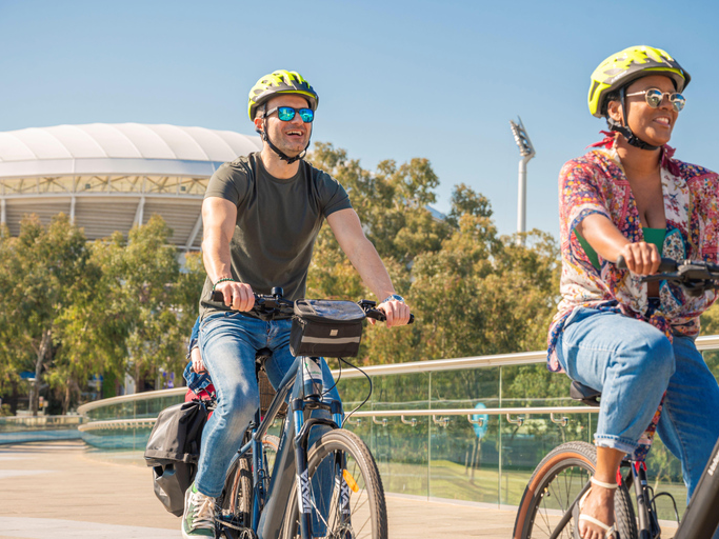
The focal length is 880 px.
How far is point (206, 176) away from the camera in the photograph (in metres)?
66.3

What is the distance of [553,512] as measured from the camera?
9.61 feet

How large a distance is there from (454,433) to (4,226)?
32.8m

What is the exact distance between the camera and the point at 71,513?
7.29 meters

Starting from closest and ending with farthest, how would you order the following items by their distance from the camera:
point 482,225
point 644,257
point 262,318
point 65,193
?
point 644,257 < point 262,318 < point 482,225 < point 65,193

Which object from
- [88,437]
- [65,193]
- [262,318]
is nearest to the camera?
[262,318]

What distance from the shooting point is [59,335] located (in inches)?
1432

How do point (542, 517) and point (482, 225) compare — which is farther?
point (482, 225)

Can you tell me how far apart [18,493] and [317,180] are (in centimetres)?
706

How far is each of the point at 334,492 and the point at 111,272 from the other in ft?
117

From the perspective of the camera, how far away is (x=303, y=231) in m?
3.85

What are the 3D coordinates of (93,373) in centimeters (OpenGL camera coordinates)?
(-1139, -444, -3768)

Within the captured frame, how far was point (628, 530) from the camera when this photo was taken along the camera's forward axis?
236 centimetres

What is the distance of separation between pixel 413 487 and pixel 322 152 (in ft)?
82.0

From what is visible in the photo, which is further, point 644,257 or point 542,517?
point 542,517

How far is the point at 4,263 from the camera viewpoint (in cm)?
3524

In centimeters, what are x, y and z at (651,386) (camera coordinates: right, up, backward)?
(76, -31, -230)

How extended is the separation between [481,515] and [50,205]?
63.6 meters

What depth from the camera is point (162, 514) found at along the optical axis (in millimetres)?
7323

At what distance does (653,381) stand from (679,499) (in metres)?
1.33

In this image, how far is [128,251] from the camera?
37.4 metres

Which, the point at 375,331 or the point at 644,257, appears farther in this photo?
the point at 375,331

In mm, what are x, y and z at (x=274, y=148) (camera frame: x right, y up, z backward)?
(-365, 516, -3770)
